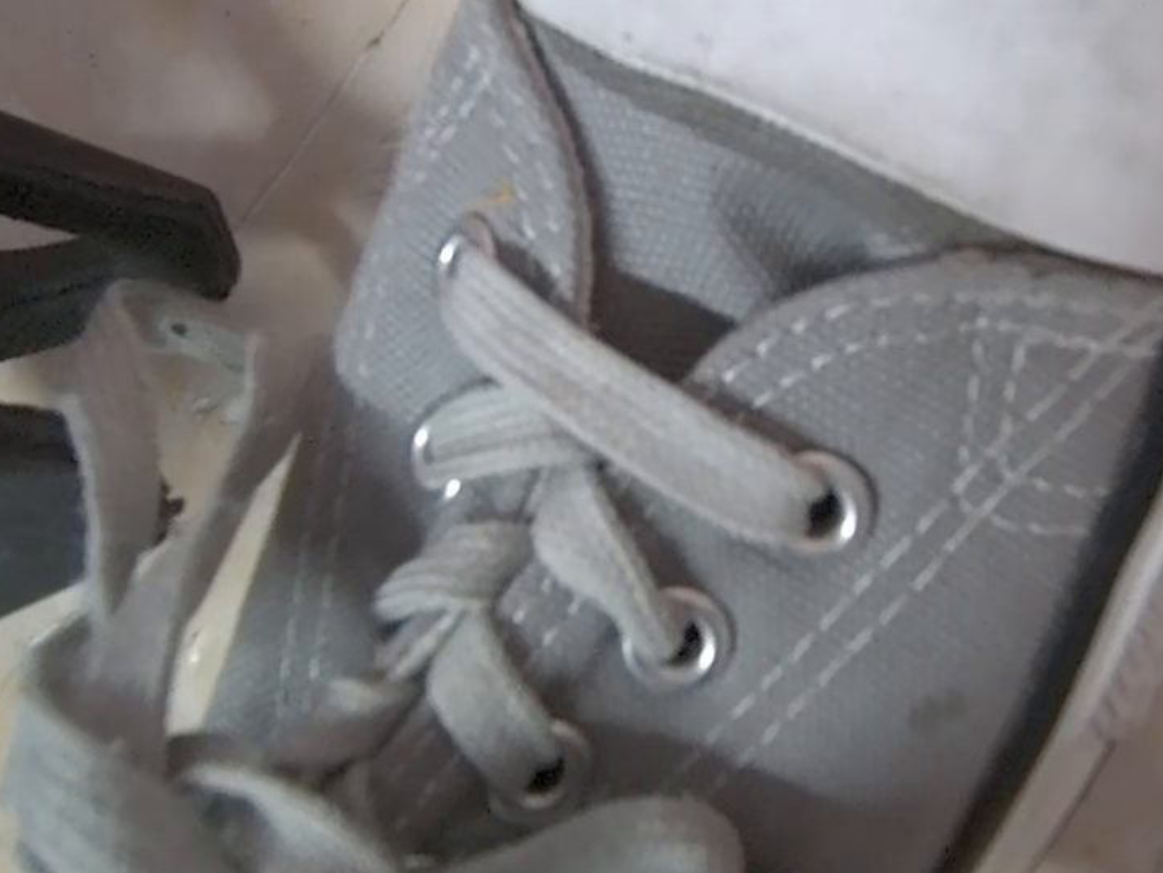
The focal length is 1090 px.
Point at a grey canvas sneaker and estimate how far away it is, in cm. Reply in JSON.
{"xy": [781, 429], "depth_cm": 9.0}
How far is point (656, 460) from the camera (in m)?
0.090
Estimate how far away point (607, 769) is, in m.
0.094
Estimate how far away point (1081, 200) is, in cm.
8.7
